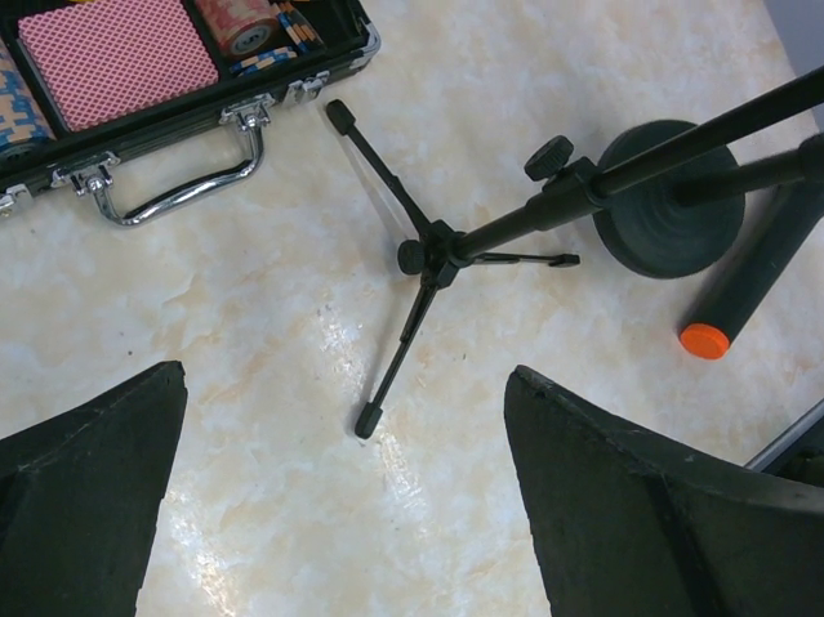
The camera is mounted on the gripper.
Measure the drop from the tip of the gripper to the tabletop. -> 7.5 inches
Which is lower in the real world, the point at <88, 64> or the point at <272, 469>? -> The point at <272, 469>
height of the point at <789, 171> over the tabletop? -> 5.8 inches
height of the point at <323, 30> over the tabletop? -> 1.1 inches
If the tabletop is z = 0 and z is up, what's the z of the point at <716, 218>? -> 2.9 inches
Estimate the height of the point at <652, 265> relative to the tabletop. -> 2.2 inches
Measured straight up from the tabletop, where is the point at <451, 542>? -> 0.0 inches
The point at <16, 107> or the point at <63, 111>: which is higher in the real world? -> The point at <16, 107>
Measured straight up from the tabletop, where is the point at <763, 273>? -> 1.3 inches
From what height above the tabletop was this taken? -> 13.0 inches
